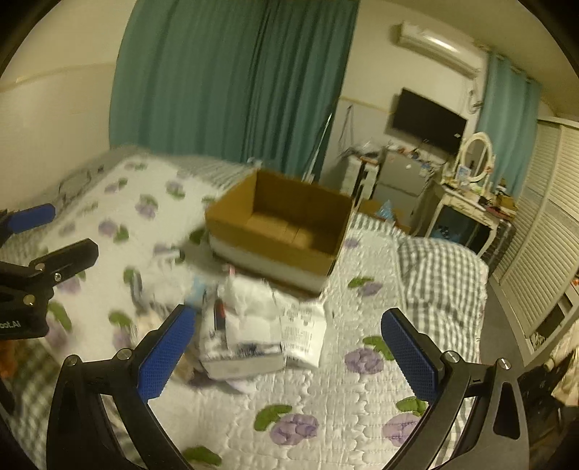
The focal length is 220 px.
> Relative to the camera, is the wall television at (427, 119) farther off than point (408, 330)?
yes
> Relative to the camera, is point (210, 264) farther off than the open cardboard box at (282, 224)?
no
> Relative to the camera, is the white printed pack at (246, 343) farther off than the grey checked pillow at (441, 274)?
no
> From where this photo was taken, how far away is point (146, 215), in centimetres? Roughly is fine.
37 cm
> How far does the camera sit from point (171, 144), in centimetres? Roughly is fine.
126 cm
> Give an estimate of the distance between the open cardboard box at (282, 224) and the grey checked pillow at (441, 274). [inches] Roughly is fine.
14 in
